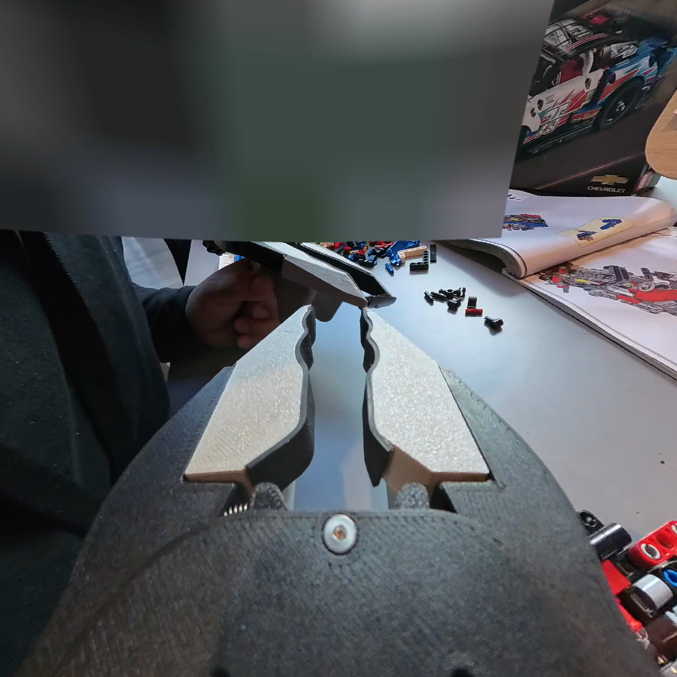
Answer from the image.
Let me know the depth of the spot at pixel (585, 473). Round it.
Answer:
Looks like 16 cm.
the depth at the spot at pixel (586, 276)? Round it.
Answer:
Approximately 28 cm.
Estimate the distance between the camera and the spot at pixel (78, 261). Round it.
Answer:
16 cm, roughly.
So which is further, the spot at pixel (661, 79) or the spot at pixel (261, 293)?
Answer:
The spot at pixel (661, 79), I'd say.
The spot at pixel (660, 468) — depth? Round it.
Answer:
The spot at pixel (660, 468) sits about 15 cm away.
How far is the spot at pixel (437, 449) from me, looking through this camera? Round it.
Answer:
The camera is 7 cm from the spot at pixel (437, 449).
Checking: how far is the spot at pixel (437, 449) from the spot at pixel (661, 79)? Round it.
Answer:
Roughly 54 cm in a straight line.
